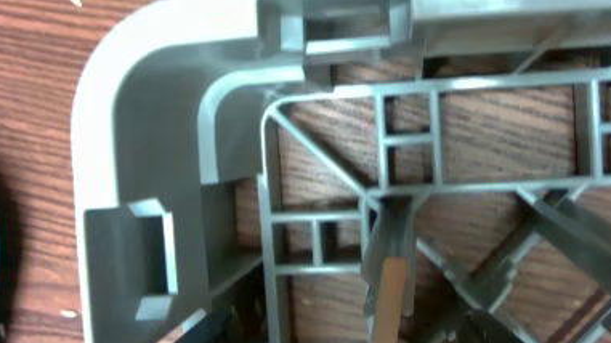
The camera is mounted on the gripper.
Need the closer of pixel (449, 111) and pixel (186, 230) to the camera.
Pixel (186, 230)
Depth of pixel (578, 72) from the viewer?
About 0.166 m
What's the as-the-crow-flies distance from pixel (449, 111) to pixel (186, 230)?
About 0.104 m
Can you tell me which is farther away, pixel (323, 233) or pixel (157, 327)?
Pixel (323, 233)
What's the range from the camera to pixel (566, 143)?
About 0.182 m
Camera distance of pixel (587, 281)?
About 0.182 m
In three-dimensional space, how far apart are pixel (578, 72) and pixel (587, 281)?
About 0.075 m
